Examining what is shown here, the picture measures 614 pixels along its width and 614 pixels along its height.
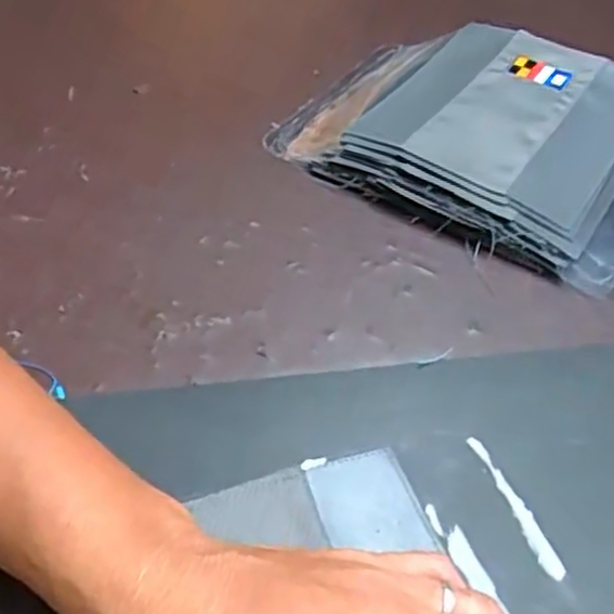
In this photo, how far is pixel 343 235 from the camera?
0.502m

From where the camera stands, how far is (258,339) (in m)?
0.428

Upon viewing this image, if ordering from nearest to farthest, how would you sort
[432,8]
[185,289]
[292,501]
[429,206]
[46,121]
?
[292,501] → [185,289] → [429,206] → [46,121] → [432,8]

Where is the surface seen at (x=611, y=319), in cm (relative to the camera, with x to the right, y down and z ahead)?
(18.5, 0.8, 46.4)

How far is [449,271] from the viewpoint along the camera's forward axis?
48.5 centimetres

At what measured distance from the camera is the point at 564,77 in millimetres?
611

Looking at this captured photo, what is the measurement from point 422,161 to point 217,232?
0.495 ft

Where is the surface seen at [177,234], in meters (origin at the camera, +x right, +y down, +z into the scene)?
(-0.083, -0.046, 0.488)

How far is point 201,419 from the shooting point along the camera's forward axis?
383 mm

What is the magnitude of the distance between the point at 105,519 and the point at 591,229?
1.192ft

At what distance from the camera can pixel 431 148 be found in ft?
1.757

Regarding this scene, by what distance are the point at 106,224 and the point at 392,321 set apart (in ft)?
0.636

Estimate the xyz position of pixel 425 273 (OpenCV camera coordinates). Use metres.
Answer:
(0.075, -0.021, 0.484)

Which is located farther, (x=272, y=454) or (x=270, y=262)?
(x=270, y=262)

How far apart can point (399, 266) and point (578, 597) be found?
0.723 feet

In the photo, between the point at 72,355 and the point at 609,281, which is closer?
the point at 72,355

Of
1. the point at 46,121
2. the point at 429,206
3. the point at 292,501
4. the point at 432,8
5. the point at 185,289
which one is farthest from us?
the point at 432,8

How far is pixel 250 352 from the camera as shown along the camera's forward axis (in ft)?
1.379

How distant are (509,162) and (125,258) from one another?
26.9cm

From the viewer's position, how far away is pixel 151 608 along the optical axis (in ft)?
0.878

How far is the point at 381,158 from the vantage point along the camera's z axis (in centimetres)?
53.1

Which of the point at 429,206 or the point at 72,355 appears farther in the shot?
the point at 429,206

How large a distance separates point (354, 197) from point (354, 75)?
0.176 m
